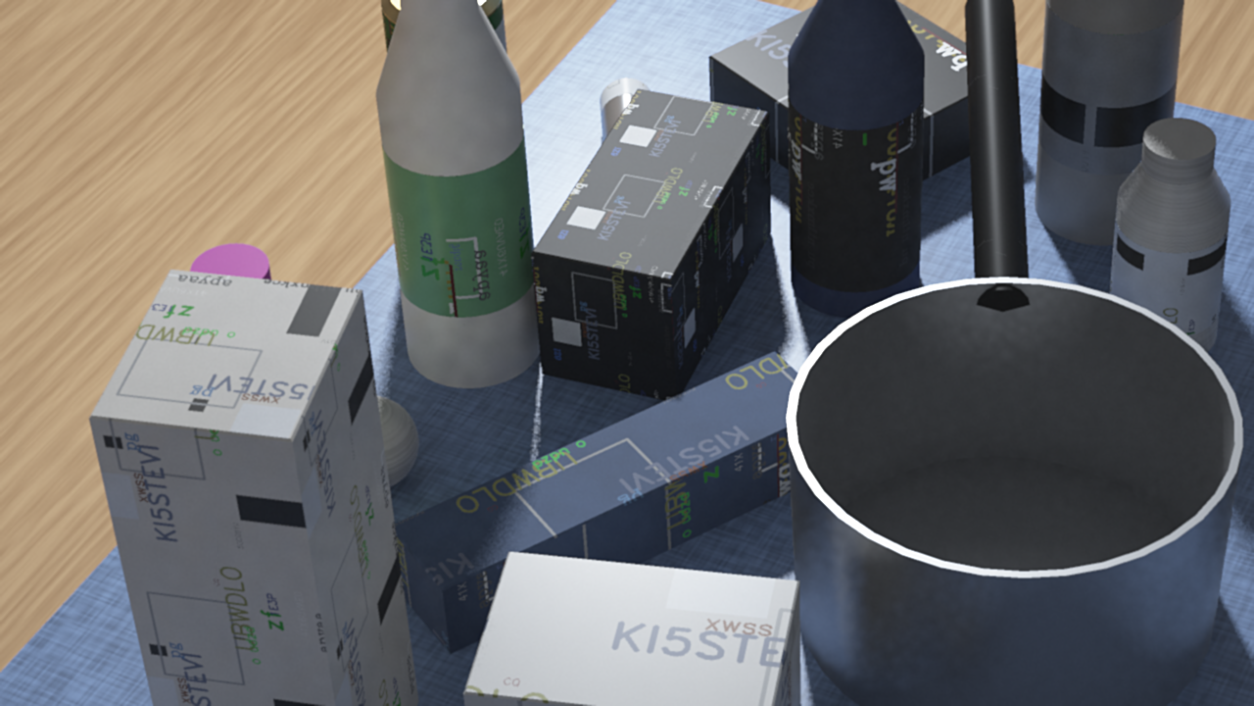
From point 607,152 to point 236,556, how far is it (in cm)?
36.3

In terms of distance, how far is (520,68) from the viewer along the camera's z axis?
8.823 feet

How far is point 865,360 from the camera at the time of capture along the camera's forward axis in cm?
113.9

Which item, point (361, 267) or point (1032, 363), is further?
point (361, 267)

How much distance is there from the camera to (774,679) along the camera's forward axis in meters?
1.02

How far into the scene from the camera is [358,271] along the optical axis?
2464 mm

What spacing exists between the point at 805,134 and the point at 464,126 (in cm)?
15.5

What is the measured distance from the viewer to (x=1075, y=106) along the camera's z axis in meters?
1.26

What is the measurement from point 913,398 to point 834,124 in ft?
0.41

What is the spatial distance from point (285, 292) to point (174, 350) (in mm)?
45

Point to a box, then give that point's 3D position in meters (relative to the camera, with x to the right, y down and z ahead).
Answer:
[604, 496], at (-0.009, 0.057, 1.138)

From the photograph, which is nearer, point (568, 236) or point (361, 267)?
point (568, 236)

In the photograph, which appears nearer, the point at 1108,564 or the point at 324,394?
the point at 324,394

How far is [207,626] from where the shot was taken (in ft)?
3.23

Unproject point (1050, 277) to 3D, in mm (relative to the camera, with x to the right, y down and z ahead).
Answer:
(191, -34, 1290)

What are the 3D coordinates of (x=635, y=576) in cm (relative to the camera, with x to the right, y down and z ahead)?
(0.3, 8.3, 106.2)

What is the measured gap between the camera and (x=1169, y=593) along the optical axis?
3.412ft

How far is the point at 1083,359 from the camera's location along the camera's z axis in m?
1.15
